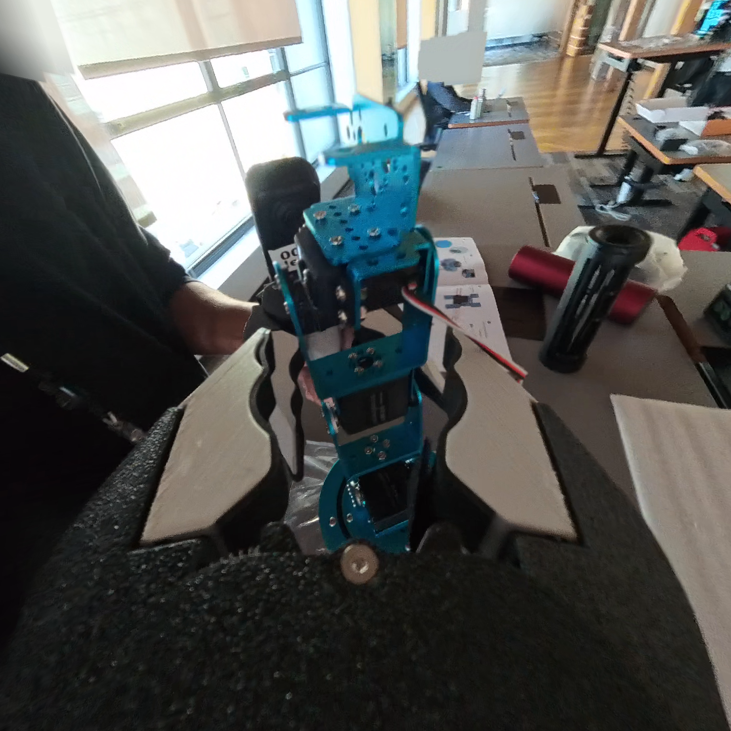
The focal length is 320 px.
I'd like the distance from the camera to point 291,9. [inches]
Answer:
100.3 in.
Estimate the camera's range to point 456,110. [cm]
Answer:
353.2 cm.
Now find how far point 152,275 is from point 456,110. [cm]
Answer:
438.4 cm.
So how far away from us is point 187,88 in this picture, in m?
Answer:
2.005 m.
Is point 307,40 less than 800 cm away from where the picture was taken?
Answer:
Yes.
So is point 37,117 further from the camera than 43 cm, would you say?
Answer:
No.
